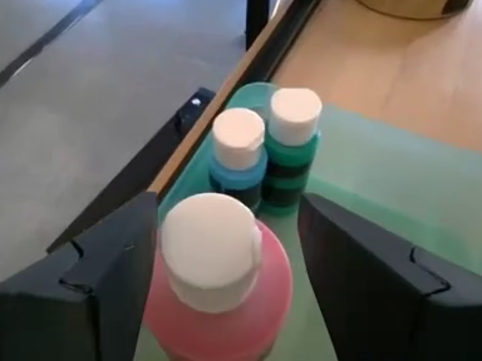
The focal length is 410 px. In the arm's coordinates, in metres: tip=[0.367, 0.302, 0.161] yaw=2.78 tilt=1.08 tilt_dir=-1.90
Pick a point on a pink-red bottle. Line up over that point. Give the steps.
Pink-red bottle: pixel (216, 285)
Spot straight below the gripper: (227, 211)
Gap right in the picture ≈ -0.003 m
Gap up in the picture ≈ -0.019 m
Picture right, in the arm's axes = (cos(yaw), sin(yaw)) = (cos(2.78), sin(2.78)) = (-0.935, 0.354)
Picture up, in the arm's axes = (-sin(yaw), cos(yaw)) = (-0.354, -0.935)
Move = gap right * picture right + gap up * picture up = -0.003 * (-0.935, 0.354) + (-0.019) * (-0.354, -0.935) = (0.010, 0.017) m
Goal = tip + move = (0.367, 0.302) + (0.010, 0.017) = (0.377, 0.319) m
Length of the move = sqrt(0.010^2 + 0.017^2) = 0.01972 m
Lined up before moving (within 0.02 m)? 0.01972 < 0.02, so yes
